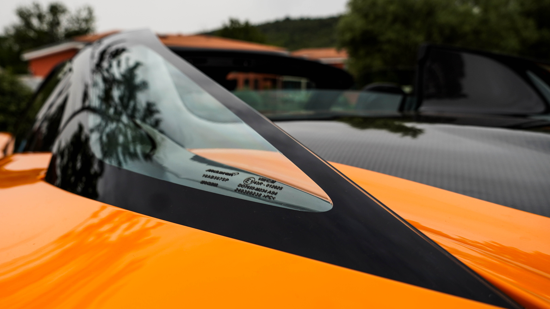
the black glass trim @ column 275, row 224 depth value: 574 mm
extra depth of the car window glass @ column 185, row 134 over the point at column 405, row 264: 219 mm
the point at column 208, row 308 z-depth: 519 mm
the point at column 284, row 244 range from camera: 558 mm
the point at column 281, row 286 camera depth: 527 mm
